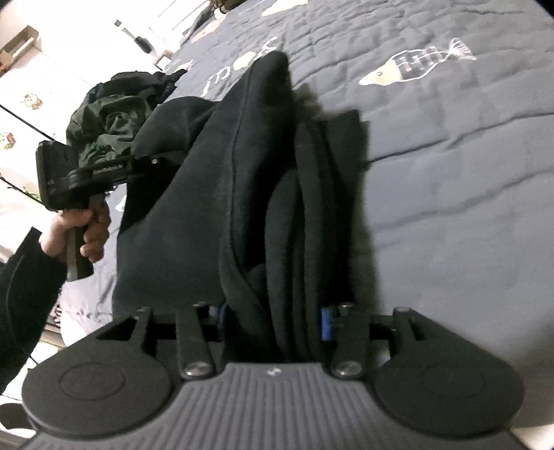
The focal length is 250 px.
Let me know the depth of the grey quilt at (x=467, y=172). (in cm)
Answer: 13.7 centimetres
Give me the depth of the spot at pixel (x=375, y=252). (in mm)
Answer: 161 millimetres
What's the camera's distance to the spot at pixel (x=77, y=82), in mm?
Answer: 1687 millimetres
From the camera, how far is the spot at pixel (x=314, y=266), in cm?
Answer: 13.1 centimetres
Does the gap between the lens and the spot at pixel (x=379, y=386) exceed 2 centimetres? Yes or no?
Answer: yes
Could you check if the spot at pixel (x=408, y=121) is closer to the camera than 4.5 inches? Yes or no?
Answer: no
